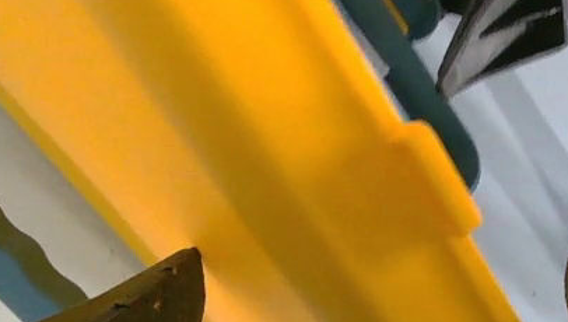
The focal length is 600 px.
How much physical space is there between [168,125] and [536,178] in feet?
1.923

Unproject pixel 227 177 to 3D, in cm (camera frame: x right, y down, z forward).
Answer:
(-0.9, 0.3, 10.5)

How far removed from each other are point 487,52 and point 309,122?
23.8 centimetres

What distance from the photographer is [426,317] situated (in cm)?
10.4

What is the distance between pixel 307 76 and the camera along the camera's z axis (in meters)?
0.099

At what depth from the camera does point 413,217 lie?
0.102 metres

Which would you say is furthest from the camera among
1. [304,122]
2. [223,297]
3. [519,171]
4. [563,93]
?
[563,93]

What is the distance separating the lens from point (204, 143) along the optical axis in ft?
0.341

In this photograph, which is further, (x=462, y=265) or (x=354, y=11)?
(x=354, y=11)

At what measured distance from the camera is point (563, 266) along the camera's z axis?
1.986ft

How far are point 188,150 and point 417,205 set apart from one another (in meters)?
0.040

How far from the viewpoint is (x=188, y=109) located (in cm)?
10.3

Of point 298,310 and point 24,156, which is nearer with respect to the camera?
point 298,310

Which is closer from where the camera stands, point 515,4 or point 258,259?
point 258,259

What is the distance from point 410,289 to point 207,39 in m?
0.054

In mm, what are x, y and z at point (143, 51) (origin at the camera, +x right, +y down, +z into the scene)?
(-22, -17, 101)

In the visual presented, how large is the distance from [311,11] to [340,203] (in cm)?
3.2

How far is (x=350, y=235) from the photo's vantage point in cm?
10.3

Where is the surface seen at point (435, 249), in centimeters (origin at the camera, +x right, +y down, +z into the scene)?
(2.7, 1.6, 10.3)

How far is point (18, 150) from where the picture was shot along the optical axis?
339 millimetres

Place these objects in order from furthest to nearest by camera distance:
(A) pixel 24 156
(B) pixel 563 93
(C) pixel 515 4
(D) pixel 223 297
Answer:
(B) pixel 563 93 → (A) pixel 24 156 → (C) pixel 515 4 → (D) pixel 223 297

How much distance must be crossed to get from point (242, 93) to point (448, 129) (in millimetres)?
266

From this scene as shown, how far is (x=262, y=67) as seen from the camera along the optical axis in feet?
0.324
